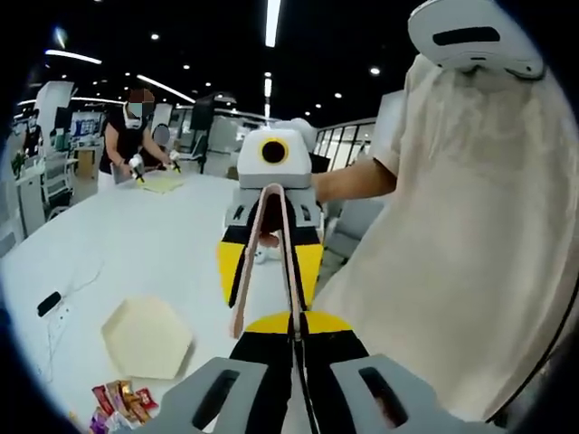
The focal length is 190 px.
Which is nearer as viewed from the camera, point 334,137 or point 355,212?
point 355,212

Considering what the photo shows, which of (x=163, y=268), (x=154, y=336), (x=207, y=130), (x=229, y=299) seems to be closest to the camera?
(x=229, y=299)

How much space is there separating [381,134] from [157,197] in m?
2.89

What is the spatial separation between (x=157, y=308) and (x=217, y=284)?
0.663 feet

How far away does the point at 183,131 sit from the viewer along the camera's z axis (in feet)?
14.09

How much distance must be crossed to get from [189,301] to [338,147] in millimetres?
5553

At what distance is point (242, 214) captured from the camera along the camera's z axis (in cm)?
17.2

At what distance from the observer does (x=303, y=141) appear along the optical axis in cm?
18.6

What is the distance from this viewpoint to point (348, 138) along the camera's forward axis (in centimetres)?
479.8

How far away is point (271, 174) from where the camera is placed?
0.631 feet

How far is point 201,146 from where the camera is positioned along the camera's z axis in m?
1.75

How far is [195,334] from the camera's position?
335 millimetres

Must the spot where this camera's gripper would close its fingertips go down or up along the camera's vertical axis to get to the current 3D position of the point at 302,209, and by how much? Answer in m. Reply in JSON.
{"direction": "up", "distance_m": 0.063}

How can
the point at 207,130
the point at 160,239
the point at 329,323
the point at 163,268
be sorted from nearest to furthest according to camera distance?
the point at 329,323 → the point at 163,268 → the point at 160,239 → the point at 207,130

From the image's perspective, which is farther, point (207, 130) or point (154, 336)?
point (207, 130)

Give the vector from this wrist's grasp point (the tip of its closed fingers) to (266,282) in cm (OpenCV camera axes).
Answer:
(-8.4, 14.0, 45.6)

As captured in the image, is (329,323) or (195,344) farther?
(195,344)

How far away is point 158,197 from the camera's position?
3.031ft

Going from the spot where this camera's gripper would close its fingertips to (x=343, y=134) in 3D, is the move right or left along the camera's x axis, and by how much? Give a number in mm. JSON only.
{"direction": "right", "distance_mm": 1446}

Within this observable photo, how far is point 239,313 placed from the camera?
109 mm

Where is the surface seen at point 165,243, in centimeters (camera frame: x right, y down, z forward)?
(-47.3, 7.9, 58.6)

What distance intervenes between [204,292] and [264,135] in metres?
0.46

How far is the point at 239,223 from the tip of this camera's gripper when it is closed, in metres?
0.08

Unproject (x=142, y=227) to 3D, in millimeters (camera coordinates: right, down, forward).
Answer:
(-631, 21, 616)

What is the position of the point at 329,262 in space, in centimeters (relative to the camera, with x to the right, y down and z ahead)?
(41.3, 46.6, 215.2)

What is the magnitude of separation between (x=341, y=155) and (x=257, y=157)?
17.601 feet

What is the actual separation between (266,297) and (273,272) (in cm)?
12.9
